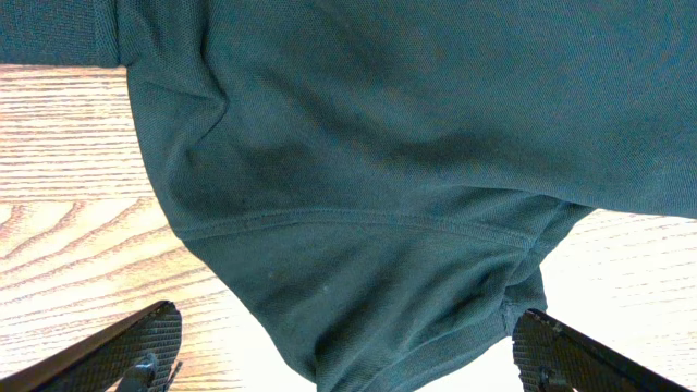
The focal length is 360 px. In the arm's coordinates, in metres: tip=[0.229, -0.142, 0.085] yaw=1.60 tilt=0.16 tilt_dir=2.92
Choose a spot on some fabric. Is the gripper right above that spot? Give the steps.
Fabric: pixel (388, 141)
Going straight down, the gripper lands at: (341, 209)
Offset right in the image ≈ 0.022 m
Offset up in the image ≈ 0.036 m
Image right, in the arm's axes = (cos(yaw), sin(yaw)) = (cos(1.60), sin(1.60)) = (-0.029, 1.000)
Image up, in the arm's axes = (-sin(yaw), cos(yaw)) = (-1.000, -0.029)
Move = offset right × image right + offset up × image up = 0.022 × (-0.029, 1.000) + 0.036 × (-1.000, -0.029) = (-0.037, 0.021) m
New position = tip + move = (0.229, -0.142) + (-0.037, 0.021) = (0.192, -0.121) m
Length of the move = √((-0.037)² + 0.021²) = 0.043 m
Lined up (within 0.02 m)? 0.043 ≥ 0.02, so no
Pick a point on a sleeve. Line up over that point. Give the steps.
Sleeve: pixel (57, 32)
Going straight down, the gripper lands at: (341, 209)
Offset right in the image ≈ -0.119 m
Offset up in the image ≈ 0.081 m
Image right, in the arm's axes = (cos(yaw), sin(yaw)) = (cos(1.60), sin(1.60)) = (-0.029, 1.000)
Image up, in the arm's axes = (-sin(yaw), cos(yaw)) = (-1.000, -0.029)
Move = offset right × image right + offset up × image up = -0.119 × (-0.029, 1.000) + 0.081 × (-1.000, -0.029) = (-0.078, -0.121) m
New position = tip + move = (0.229, -0.142) + (-0.078, -0.121) = (0.151, -0.263) m
Length of the move = √((-0.078)² + (-0.121)²) = 0.144 m
Lined up already (within 0.02 m)? 0.144 ≥ 0.02, so no
